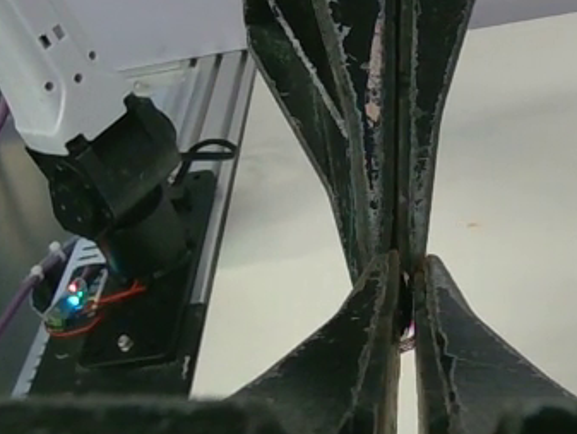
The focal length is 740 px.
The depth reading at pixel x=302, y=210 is 62 centimeters.
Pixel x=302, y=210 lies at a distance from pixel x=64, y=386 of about 22 centimeters.
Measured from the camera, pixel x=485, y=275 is 51 centimeters away.
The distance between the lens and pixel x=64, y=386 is 55 centimeters.
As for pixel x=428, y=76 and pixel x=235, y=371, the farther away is pixel x=235, y=371.
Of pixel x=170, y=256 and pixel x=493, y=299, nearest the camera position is pixel x=493, y=299.
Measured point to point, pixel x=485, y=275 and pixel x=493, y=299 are 2 centimeters apart.
